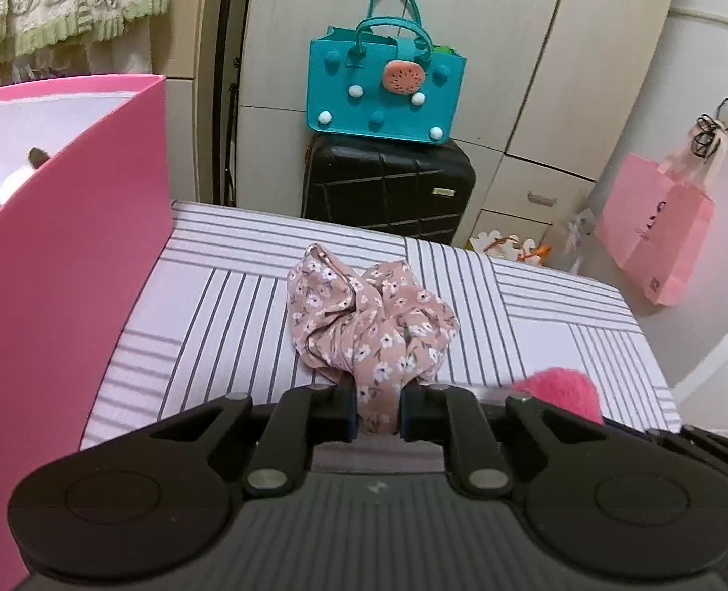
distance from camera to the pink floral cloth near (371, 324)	0.13 meters
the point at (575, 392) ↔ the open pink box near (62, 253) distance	0.23 meters
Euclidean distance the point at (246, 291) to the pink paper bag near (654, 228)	0.83 meters
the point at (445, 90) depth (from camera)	0.63 meters
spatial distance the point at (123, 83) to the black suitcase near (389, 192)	0.61 meters
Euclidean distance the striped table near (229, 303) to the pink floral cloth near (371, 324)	0.11 meters
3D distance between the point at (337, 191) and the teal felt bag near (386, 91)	0.22 meters
